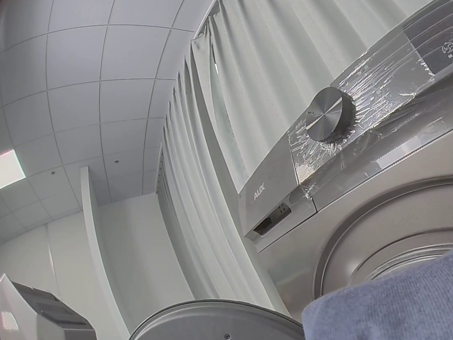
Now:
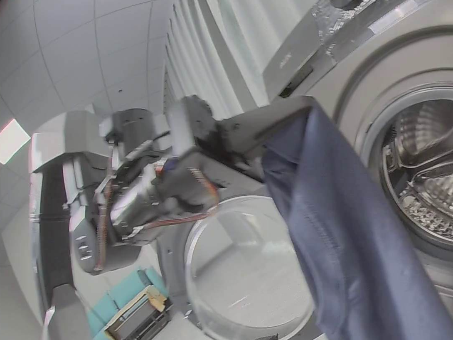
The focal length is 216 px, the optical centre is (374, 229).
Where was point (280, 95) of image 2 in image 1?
[257, 230]
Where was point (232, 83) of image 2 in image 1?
[220, 180]
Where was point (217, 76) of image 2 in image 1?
[206, 170]
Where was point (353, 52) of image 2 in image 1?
[336, 200]
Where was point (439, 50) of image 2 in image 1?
[450, 206]
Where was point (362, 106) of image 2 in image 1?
[350, 263]
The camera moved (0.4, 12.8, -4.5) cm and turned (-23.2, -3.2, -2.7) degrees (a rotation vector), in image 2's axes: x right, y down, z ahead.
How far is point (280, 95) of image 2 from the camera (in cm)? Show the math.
Same point in image 1: (257, 230)
Lens distortion: too large to triangulate
Depth by eye ≈ 38.1 cm
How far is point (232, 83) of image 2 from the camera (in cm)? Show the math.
Same point in image 1: (220, 180)
Lens distortion: too large to triangulate
Depth by eye ≈ 114.6 cm
